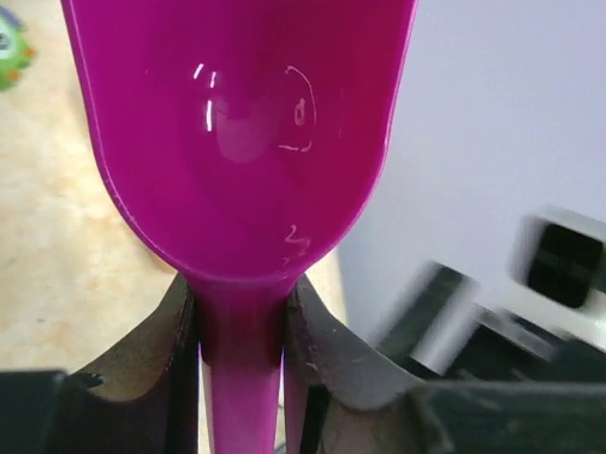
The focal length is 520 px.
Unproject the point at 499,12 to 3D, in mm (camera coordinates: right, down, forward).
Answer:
(293, -324, 805)

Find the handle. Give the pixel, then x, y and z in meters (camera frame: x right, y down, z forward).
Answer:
(244, 393), at (-0.016, 0.046, 0.143)

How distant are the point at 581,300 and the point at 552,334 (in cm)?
2.4

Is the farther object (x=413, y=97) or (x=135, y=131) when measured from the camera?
(x=413, y=97)

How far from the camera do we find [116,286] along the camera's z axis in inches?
15.95

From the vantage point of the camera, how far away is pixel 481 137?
817mm

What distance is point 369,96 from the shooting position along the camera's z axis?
0.091 m

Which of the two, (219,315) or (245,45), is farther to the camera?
(219,315)

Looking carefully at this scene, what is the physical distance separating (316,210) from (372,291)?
0.802m

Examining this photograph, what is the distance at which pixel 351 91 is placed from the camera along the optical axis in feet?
0.297

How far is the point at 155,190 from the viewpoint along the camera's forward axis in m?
0.096

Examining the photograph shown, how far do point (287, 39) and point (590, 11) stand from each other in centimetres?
82.6

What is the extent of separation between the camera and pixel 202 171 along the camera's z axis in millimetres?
97

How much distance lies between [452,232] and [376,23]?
0.783 metres

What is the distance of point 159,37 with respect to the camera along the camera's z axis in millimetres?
84

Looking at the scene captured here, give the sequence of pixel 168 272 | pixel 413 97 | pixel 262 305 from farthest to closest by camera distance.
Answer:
pixel 413 97 > pixel 168 272 > pixel 262 305

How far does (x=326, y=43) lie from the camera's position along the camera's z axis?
8.6 cm

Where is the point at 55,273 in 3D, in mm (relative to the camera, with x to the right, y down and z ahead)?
(-176, 33, 353)

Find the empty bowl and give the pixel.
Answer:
[239,82]
